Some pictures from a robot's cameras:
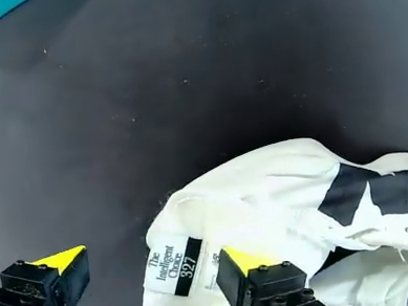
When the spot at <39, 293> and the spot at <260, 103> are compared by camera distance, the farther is the spot at <260, 103>.
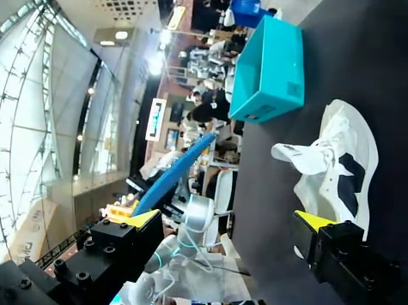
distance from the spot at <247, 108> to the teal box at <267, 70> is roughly one hundred seventy-six millimetres
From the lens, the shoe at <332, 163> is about two hundred fourteen millimetres away.
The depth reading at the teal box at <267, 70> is four hundred twenty-seven millimetres.
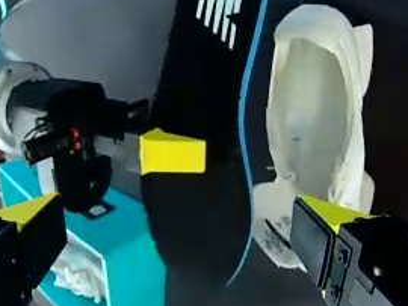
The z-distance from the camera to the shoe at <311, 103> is three hundred twelve millimetres.
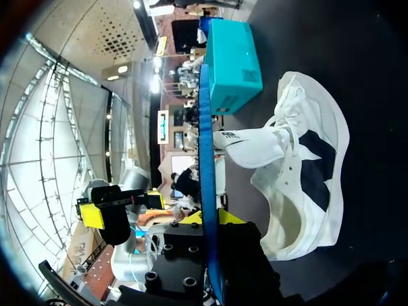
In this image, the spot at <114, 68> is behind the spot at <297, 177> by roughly four thousand four hundred sixty-one millimetres.
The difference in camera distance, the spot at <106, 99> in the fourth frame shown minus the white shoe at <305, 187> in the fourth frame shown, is four thousand six hundred seventy-eight millimetres.
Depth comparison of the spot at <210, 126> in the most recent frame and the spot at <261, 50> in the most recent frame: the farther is the spot at <261, 50> in the most recent frame.
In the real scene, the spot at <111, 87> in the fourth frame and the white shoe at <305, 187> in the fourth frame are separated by seven thousand one hundred ninety-one millimetres, point to point.
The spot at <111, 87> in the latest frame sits four thousand nine hundred seventy-one millimetres from the camera.
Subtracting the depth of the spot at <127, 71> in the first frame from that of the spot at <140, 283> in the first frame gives thirty-two millimetres.
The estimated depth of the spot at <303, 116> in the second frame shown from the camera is four hundred forty millimetres.
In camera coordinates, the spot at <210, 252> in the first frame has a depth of one hundred twenty-two millimetres.
